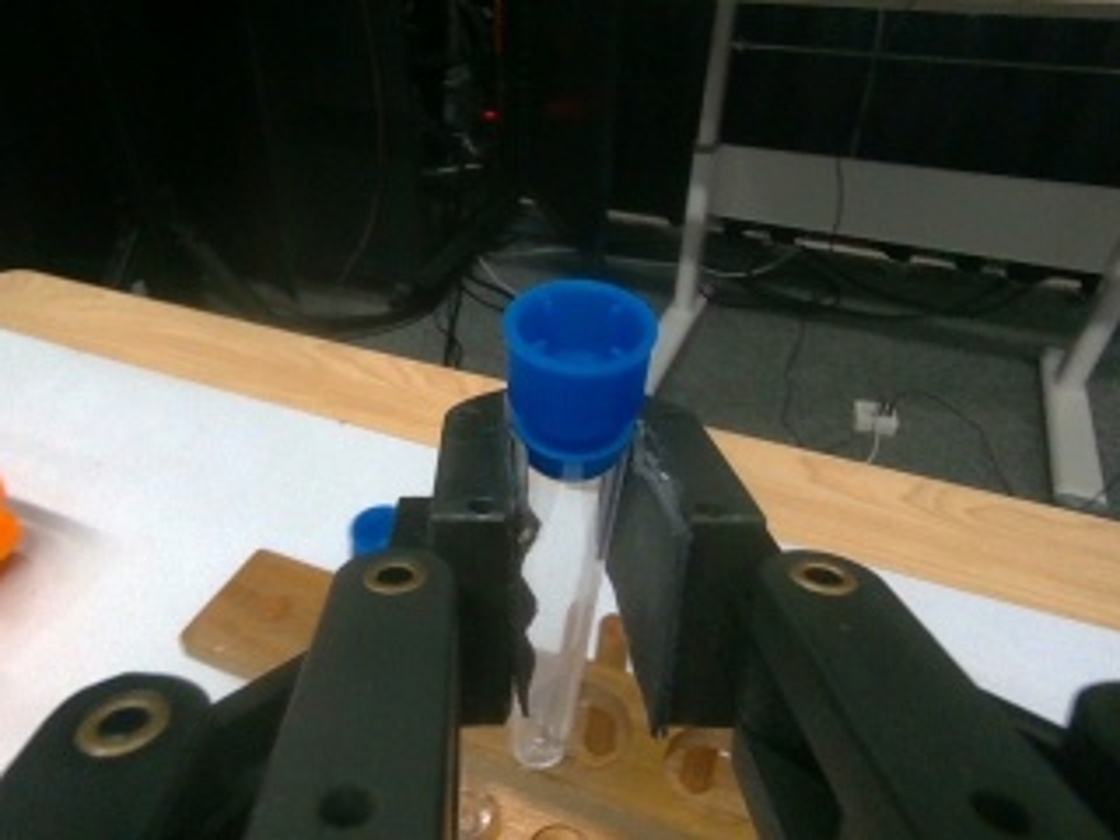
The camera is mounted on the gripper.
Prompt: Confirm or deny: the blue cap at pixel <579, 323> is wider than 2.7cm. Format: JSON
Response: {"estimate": false}

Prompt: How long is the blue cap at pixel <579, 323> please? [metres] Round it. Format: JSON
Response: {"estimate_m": 0.02}

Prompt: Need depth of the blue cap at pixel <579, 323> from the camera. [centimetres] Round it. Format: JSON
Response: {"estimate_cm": 8}

